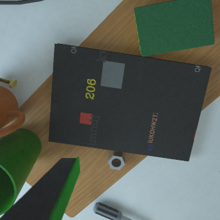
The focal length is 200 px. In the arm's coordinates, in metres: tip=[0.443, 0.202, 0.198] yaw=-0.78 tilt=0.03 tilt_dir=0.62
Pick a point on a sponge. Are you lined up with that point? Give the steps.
Sponge: at (175, 25)
Spot straight below the gripper: (139, 73)
Error right in the image ≈ 0.048 m
Error up in the image ≈ 0.070 m
Image right, in the arm's axes = (cos(yaw), sin(yaw)) = (cos(-0.78), sin(-0.78)) = (0.711, -0.703)
Image up, in the arm's axes = (-sin(yaw), cos(yaw)) = (0.703, 0.711)
Move = error right · image right + error up · image up = 0.048 · (0.711, -0.703) + 0.070 · (0.703, 0.711) = (0.083, 0.016) m
Target = tip + move = (0.443, 0.202) + (0.083, 0.016) = (0.526, 0.218) m
Distance to move = √(0.083² + 0.016²) = 0.085 m
Lined up (within 0.02 m)? 0.085 ≥ 0.02, so no
